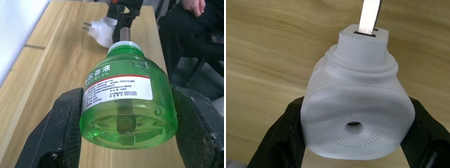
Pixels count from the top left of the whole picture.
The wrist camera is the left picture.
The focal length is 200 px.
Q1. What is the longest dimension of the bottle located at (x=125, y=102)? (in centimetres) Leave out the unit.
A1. 5.8

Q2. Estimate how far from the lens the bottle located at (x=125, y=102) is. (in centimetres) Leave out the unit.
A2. 7.1

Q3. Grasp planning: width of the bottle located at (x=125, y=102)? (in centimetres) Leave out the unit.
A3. 3.7

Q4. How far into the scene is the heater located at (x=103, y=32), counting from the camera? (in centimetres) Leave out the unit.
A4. 36.7

